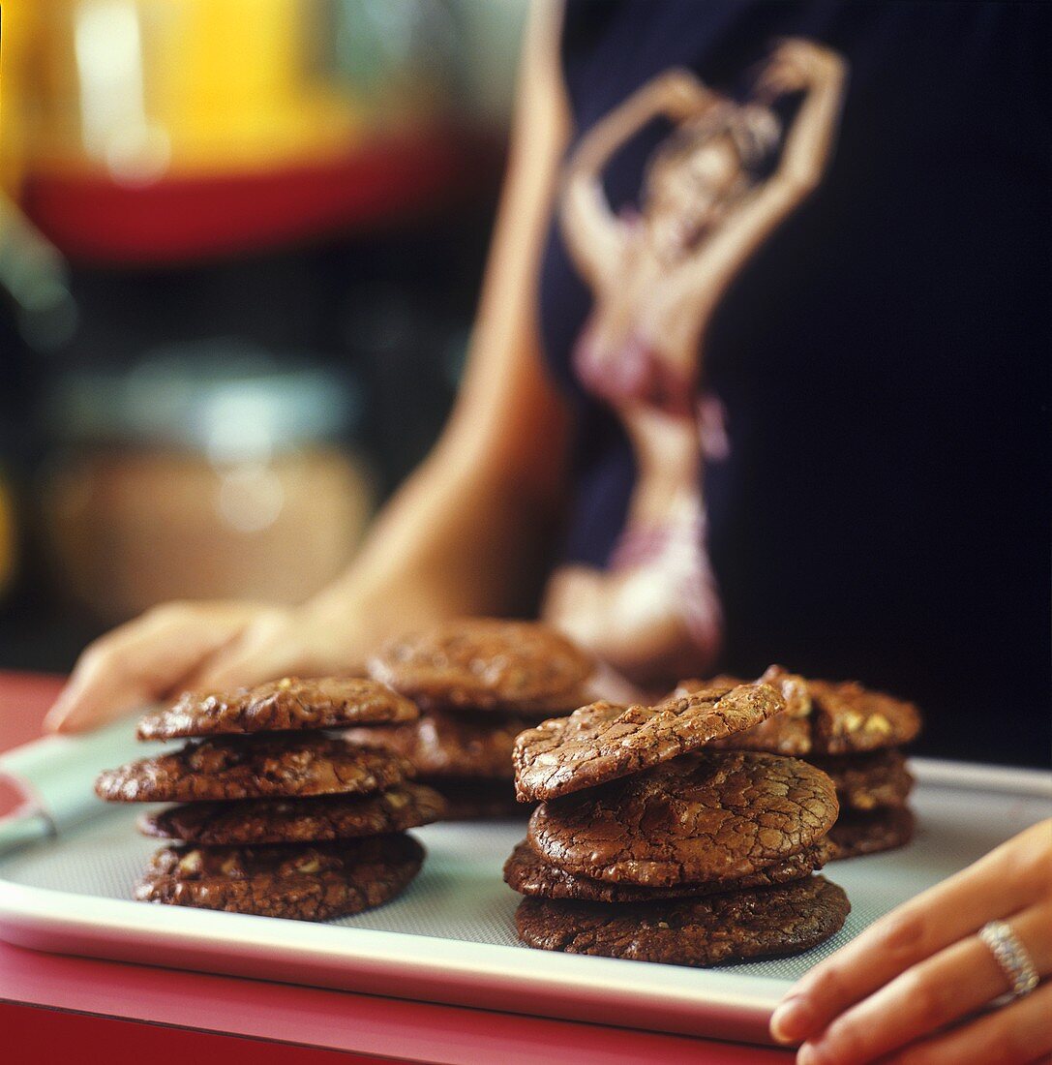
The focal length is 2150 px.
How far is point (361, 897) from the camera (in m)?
0.578
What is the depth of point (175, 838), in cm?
58.5
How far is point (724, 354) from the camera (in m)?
0.835
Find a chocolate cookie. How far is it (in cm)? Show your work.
Pixel: (691, 925)
Opposite edges: (519, 934), (845, 918)
Span in the image = √((845 - 519)² + (934 - 918)²) = 326 px
Physical span ≈ 8.2 cm
Distance from the camera = focal length · physical span / span in the image = 2150 · 8.2 / 326 = 54.1 cm
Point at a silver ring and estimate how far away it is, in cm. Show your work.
Pixel: (1010, 957)
Opposite edges: (989, 922), (1030, 991)
Span in the image = √((1030 - 989)² + (991 - 922)²) = 80 px
Physical span ≈ 1.9 cm
Distance from the camera = focal length · physical span / span in the image = 2150 · 1.9 / 80 = 51.1 cm
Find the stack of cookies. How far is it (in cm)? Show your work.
Pixel: (277, 802)
Opposite edges: (95, 789), (443, 806)
Span in the image = √((443 - 95)² + (806 - 789)²) = 348 px
Physical span ≈ 9.3 cm
Distance from the camera = focal length · physical span / span in the image = 2150 · 9.3 / 348 = 57.5 cm
